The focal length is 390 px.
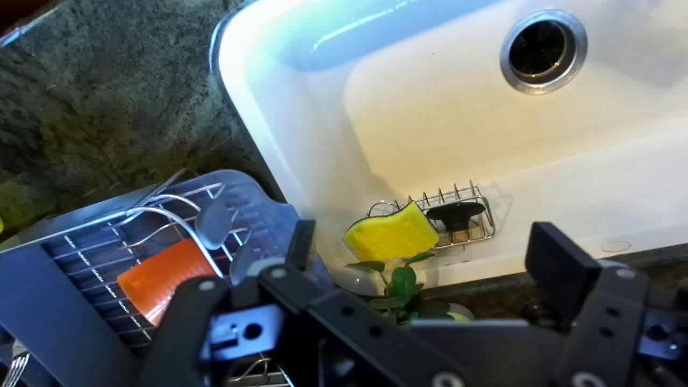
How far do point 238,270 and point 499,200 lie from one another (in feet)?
1.096

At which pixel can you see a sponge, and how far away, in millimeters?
(395,234), 514 millimeters

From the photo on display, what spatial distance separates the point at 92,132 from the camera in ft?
1.697

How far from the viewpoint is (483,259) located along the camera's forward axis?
492mm

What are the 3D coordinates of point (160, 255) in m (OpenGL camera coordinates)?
(-0.202, -0.065, -0.429)

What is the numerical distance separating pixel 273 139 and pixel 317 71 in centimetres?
11.6

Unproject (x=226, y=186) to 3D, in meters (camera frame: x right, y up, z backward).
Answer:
(-0.130, 0.009, -0.426)

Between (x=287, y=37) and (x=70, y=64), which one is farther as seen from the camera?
(x=70, y=64)

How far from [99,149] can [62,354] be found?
0.303 m

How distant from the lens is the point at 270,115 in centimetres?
39.5

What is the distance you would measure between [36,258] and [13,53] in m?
0.274

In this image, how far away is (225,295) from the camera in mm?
105

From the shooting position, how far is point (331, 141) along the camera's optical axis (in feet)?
1.632

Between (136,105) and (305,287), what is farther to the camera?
(136,105)

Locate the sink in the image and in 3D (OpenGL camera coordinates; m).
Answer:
[457,134], at (0.138, 0.076, -0.490)

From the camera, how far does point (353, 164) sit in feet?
1.710

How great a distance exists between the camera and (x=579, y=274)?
0.415 feet

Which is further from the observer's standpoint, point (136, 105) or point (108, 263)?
point (108, 263)

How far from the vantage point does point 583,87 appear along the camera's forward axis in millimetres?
442
